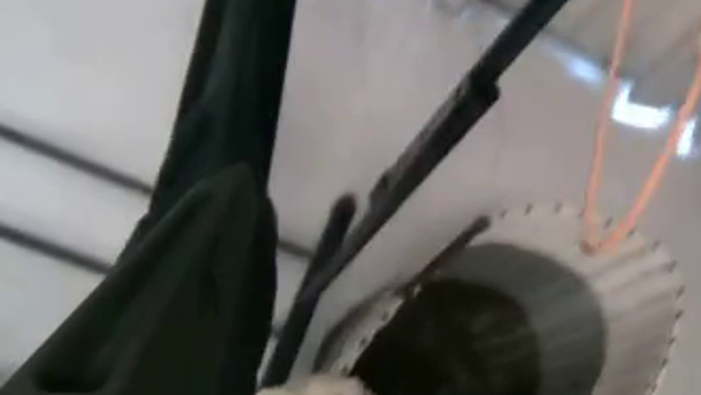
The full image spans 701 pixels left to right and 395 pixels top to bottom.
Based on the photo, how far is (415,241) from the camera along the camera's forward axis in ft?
4.14

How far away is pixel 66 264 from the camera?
1.10 m

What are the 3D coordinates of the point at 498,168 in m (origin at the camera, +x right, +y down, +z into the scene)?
(0.297, -0.057, 1.358)

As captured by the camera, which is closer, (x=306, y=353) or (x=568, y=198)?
(x=306, y=353)

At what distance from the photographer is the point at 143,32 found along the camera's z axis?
49.95 inches

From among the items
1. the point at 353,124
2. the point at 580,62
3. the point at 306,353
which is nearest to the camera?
the point at 306,353

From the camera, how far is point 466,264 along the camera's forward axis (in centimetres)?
101.2

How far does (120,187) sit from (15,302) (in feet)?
0.72

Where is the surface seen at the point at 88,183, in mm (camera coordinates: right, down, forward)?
(-401, -21, 1151)

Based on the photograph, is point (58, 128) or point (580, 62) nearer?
point (58, 128)

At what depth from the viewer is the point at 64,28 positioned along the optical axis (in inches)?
48.60

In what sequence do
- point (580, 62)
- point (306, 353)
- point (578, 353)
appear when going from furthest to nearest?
1. point (580, 62)
2. point (306, 353)
3. point (578, 353)

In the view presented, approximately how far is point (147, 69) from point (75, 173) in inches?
8.64

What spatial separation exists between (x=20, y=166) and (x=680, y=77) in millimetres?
1257

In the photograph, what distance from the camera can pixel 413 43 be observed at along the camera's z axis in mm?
1408

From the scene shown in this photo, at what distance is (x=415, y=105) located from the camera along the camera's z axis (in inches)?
53.53

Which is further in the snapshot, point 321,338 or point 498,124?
point 498,124

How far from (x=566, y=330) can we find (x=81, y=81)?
34.56 inches

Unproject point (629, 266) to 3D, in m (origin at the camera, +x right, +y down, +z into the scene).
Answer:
(0.380, 0.095, 0.895)

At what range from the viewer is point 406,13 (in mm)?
1428

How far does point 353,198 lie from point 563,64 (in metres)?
0.60

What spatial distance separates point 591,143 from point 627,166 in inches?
3.90

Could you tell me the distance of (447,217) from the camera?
50.85 inches
